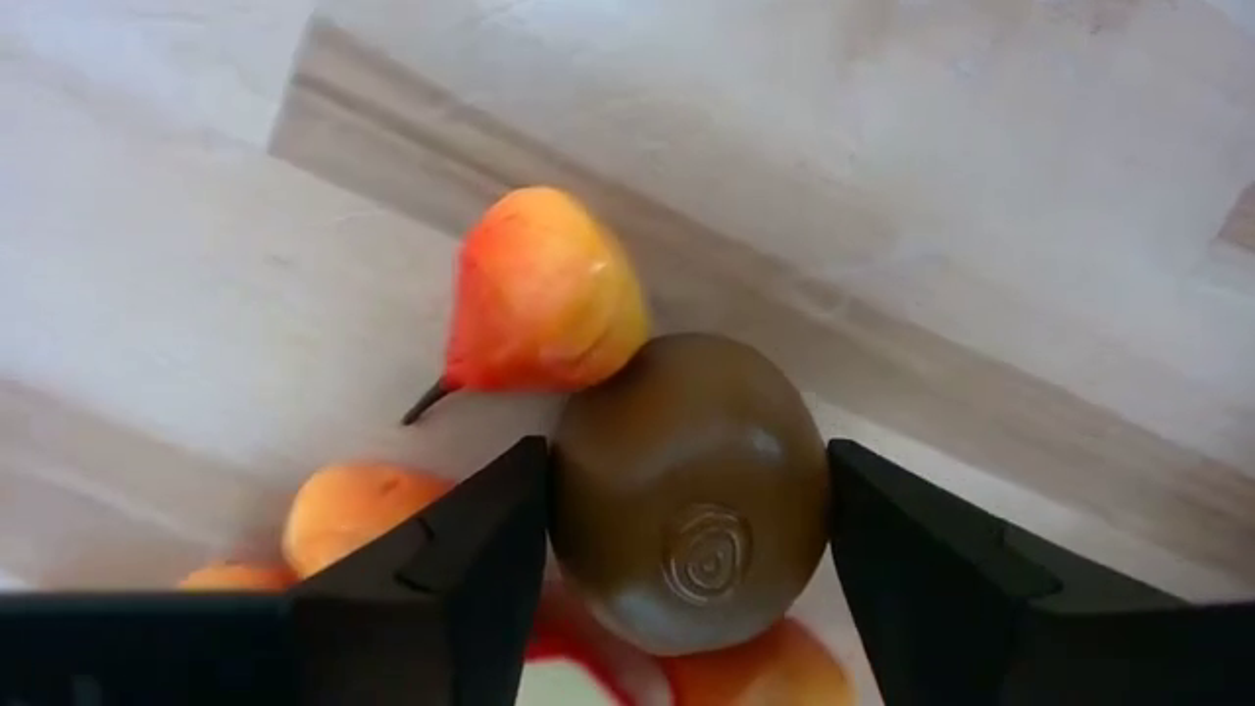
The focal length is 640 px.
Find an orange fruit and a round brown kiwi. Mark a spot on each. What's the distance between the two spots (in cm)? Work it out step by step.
Orange fruit: at (359, 499), depth ≈ 10.5 cm
Round brown kiwi: at (691, 489), depth ≈ 8.8 cm
Difference across the image ≈ 5.3 cm
Depth difference = 10.5 − 8.8 = 1.7 cm
Distance = √(difference across the image² + depth difference²) = √(5.3² + 1.7²) = 5.6 cm
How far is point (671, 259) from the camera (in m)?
0.110
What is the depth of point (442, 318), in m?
0.110
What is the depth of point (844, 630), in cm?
13.1
